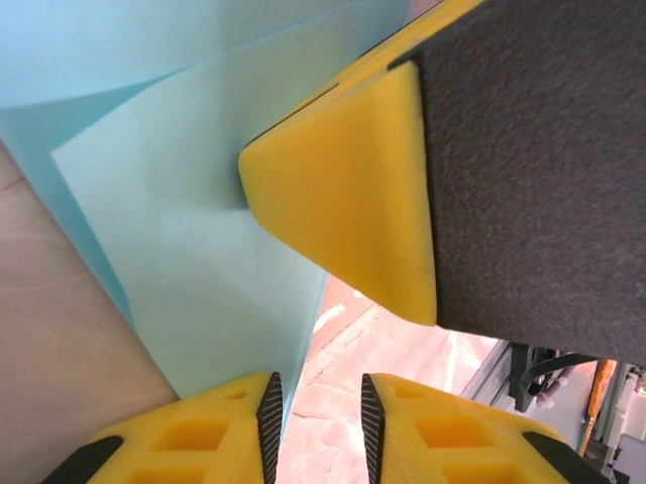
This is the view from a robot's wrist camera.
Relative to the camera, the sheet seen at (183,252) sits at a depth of 71 mm.
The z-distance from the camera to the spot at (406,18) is 101 mm.
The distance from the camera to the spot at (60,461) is 63 mm.
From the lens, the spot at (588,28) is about 37 mm away.
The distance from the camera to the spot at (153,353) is 71 mm.
